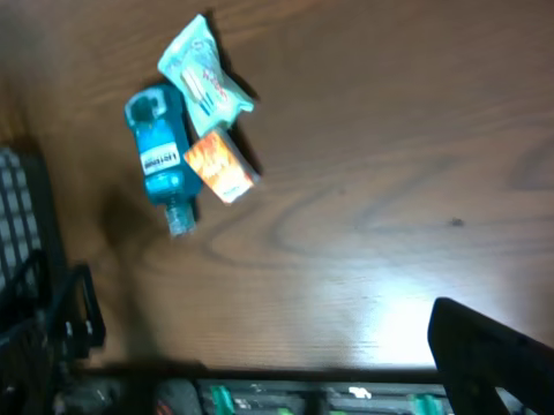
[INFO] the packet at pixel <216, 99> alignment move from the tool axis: Left 14 mm, up 10 mm.
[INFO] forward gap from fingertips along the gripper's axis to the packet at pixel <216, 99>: 329 mm.
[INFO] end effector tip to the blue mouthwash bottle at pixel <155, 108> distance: 374 mm.
